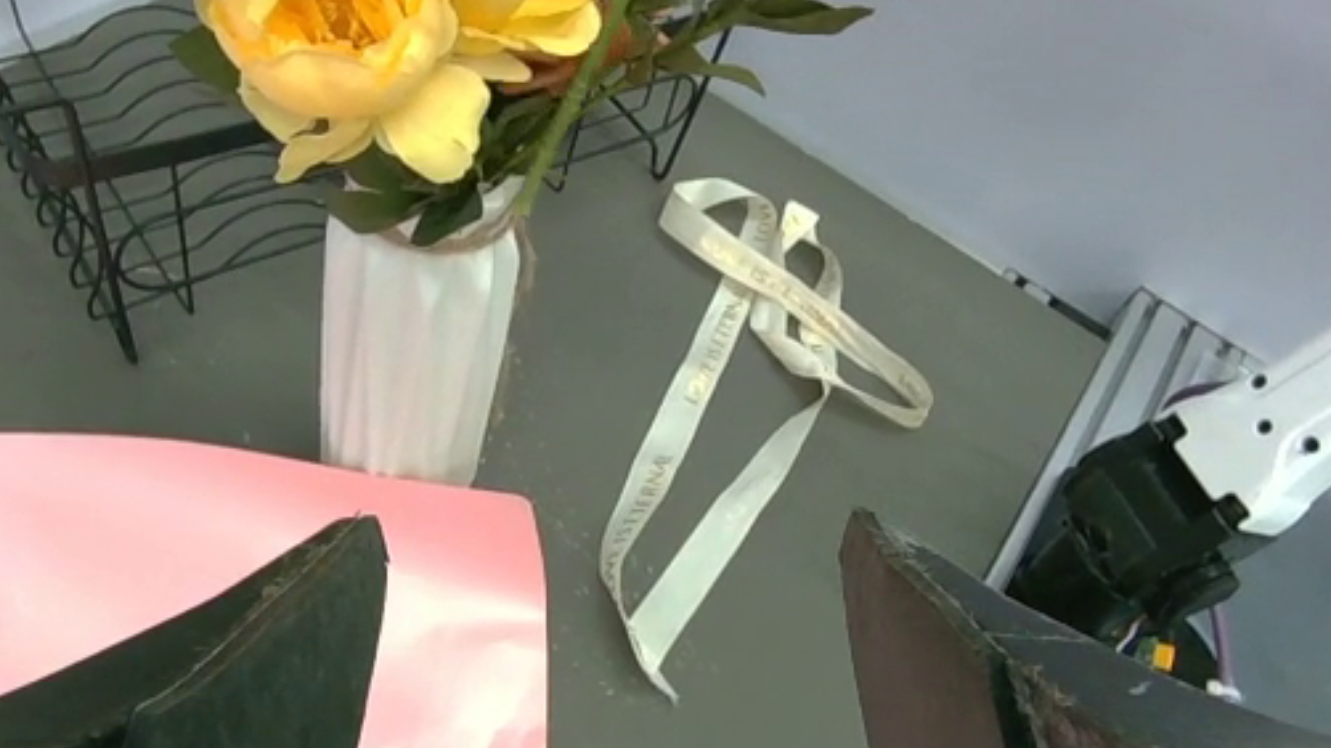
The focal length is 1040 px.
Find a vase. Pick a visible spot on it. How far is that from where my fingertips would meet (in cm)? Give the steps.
Where the fingertips would meet: at (608, 541), depth: about 14.9 cm
Vase: at (414, 314), depth: about 40.5 cm
Ahead = object depth - fingertip depth = 40.5 - 14.9 = 25.6 cm
Right of the fingertips: about -7.4 cm
Down from the fingertips: about -5.5 cm
Distance = sqrt(ahead^2 + right^2 + down^2) = sqrt(25.6^2 + (-7.4)^2 + (-5.5)^2) = 27.2 cm
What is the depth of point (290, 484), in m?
0.513
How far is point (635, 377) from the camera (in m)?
0.647
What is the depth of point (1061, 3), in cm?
69.0
